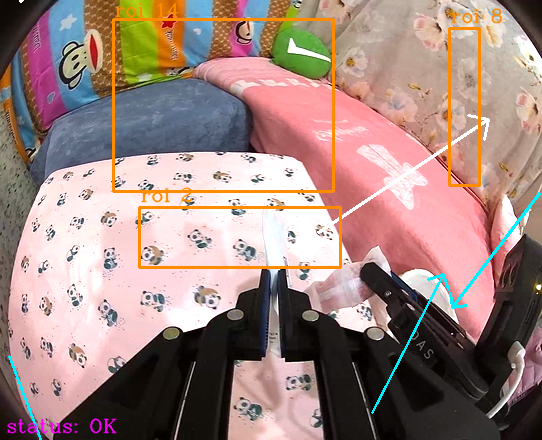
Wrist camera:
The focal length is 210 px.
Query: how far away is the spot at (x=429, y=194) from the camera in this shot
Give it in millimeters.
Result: 521
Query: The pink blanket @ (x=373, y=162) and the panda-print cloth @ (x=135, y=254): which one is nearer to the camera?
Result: panda-print cloth
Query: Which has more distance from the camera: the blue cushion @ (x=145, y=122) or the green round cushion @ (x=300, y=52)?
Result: green round cushion
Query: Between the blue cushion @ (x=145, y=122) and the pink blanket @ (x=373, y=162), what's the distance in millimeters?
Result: 636
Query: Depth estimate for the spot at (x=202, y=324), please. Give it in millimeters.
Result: 227
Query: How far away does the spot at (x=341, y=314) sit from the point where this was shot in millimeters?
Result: 282
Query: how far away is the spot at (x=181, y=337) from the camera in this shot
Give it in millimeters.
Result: 62
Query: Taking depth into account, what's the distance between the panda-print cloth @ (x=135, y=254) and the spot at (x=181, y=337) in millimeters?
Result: 252
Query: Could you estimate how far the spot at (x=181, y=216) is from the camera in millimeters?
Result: 310
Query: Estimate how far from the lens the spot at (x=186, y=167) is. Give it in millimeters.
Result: 375
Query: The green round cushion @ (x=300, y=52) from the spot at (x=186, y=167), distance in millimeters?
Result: 993
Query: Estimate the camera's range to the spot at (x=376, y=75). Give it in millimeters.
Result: 778
